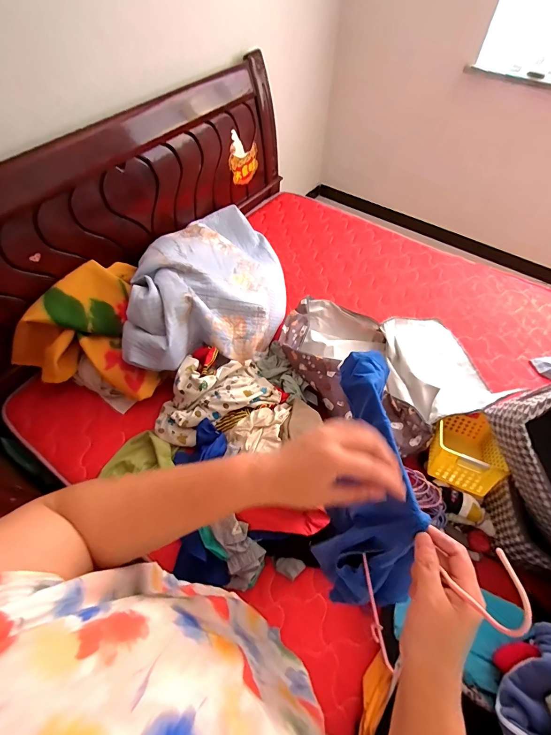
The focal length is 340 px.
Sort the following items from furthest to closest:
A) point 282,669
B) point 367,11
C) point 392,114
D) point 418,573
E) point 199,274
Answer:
point 392,114, point 367,11, point 199,274, point 282,669, point 418,573

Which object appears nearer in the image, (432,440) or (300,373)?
(432,440)

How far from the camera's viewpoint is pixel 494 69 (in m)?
1.581

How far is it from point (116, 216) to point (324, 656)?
4.862ft

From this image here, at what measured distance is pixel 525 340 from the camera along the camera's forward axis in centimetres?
133.1

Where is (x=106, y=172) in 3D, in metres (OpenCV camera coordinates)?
(-0.562, -0.650, 1.126)

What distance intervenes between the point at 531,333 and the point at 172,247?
142.1 cm

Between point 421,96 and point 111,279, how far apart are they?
2.120 m

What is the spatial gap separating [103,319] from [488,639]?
135.5 centimetres

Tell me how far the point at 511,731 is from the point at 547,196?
2365 millimetres

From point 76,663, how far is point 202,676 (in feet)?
0.296

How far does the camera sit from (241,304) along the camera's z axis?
1.207 m

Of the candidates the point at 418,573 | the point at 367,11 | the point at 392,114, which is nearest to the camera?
the point at 418,573

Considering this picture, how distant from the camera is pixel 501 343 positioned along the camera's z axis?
1326 mm

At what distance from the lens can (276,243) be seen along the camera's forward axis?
162.3 cm

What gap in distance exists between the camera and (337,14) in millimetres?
1770

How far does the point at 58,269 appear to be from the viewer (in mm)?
1161

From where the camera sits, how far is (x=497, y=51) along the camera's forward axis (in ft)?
5.032

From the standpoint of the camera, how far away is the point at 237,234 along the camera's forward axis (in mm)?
1503

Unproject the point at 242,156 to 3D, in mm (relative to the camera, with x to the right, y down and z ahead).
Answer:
(-150, -954, 1527)

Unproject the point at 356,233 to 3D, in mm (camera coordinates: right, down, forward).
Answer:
(405, -664, 1679)

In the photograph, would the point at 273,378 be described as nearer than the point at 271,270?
Yes

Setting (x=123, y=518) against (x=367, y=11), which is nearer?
(x=123, y=518)
